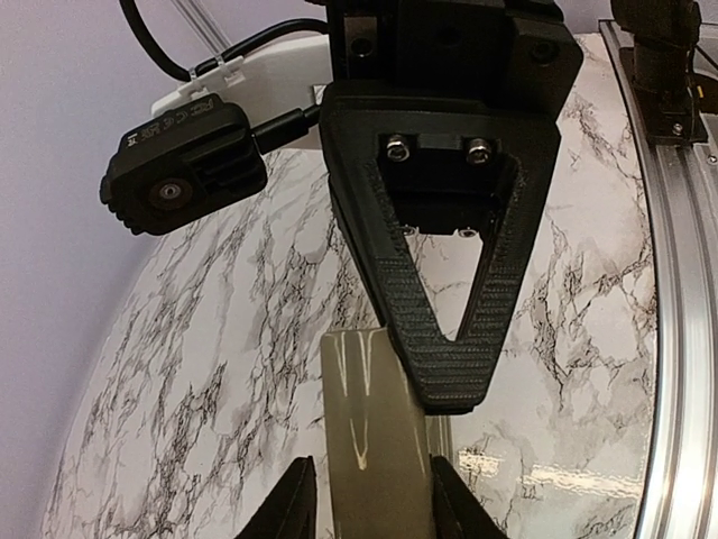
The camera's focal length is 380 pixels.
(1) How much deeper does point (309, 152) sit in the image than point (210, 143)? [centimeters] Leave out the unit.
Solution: 42.5
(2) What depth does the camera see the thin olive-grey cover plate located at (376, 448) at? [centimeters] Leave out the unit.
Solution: 8.1
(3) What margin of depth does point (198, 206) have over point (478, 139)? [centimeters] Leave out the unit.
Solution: 2.8
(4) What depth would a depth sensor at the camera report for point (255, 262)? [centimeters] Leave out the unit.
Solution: 43.9
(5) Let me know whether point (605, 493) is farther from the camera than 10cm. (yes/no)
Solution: Yes
